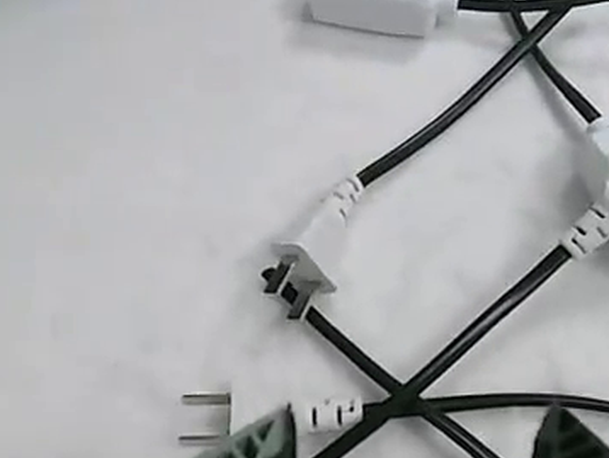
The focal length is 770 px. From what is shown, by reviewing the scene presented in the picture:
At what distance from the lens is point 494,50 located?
299 millimetres

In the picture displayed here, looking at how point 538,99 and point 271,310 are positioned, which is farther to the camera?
point 538,99

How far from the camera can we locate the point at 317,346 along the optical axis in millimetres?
243

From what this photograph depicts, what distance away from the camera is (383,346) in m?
0.240

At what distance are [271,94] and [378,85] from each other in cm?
4.1

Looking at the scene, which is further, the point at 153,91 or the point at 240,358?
the point at 153,91

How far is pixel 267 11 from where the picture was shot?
0.325 m

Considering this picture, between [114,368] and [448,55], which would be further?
[448,55]

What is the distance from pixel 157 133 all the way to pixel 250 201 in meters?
0.050

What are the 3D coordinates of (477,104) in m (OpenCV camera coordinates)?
(0.064, -0.046, 0.287)

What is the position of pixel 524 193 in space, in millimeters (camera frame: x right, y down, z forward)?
(76, -12, 264)

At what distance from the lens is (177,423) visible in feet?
0.770

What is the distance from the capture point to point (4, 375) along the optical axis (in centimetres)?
25.1

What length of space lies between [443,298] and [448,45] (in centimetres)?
11.1

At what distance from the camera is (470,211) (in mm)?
262

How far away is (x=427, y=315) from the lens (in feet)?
0.799

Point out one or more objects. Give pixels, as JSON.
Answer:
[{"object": "loose two-prong plug", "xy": [261, 407]}]
